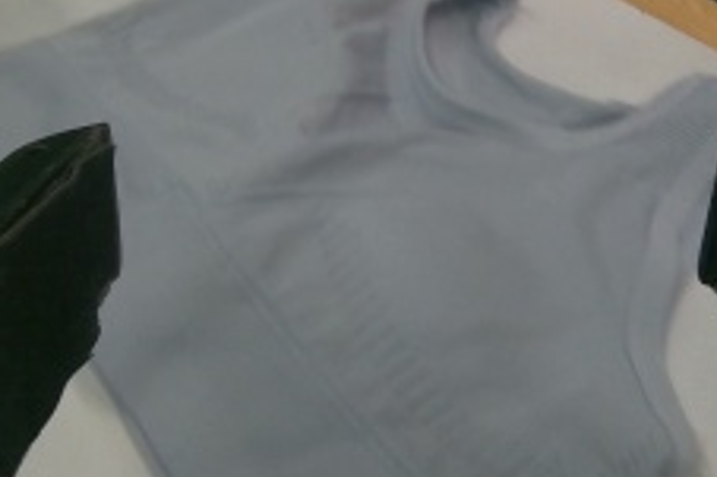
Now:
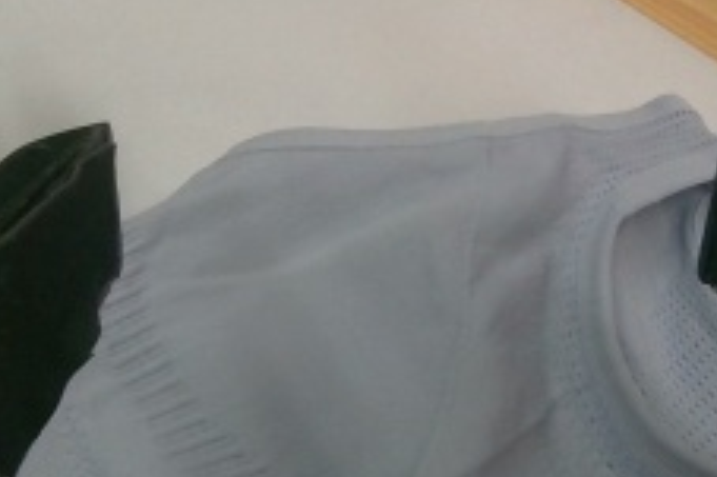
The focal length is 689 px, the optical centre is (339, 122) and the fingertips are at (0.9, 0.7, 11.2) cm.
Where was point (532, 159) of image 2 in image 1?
out of view
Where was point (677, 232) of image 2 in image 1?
[470, 23]
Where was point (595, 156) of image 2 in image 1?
out of view
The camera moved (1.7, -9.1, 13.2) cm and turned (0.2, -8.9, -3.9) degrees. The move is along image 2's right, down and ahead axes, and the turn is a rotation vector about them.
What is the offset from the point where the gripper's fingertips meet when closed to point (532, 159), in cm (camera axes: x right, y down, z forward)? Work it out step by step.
Same point in image 1: out of view, so can't triangulate
Estimated depth ≈ 24.0 cm
Right of the camera = (x − centre x) × depth ÷ focal length = (532 − 339) × 24.0 ÷ 689 = 6.7 cm
Down from the camera = (y − centre y) × depth ÷ focal length = (159 − 122) × 24.0 ÷ 689 = 1.3 cm
Offset = (right, down, depth) − fingertips = (6.7, 1.3, 24.0) − (0.9, 0.7, 11.2) = (5.8, 0.6, 12.8) cm
Would the fingertips close on that exact spot? no
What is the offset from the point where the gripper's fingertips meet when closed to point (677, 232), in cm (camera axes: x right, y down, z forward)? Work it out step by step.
Same point in image 1: (470, 23)
Lens distortion: small
Corrected for the turn = (470, 23) rotated by (-0.2, 8.9, 3.9) degrees = (592, 34)
Shift in y = 34 − 232 = -198 px
Pixels from centre = 34 − 122 = -88 px
Depth = (focal length × move down − pixels from centre × move ahead) ÷ shift = (689 × (-9.1) − (-88) × 13.2) ÷ (-198) = (-6269.9 − (-1161.6)) ÷ (-198) = -5108.3 ÷ (-198) = 25.8 cm
Right of the camera = (x − centre x) × depth ÷ focal length = (677 − 339) × 25.8 ÷ 689 = 12.7 cm
Down from the camera = (y − centre y) × depth ÷ focal length = (232 − 122) × 25.8 ÷ 689 = 4.1 cm
Offset = (right, down, depth) − fingertips = (12.7, 4.1, 25.8) − (0.9, 0.7, 11.2) = (11.8, 3.4, 14.6) cm
Would the fingertips close on that exact spot? no
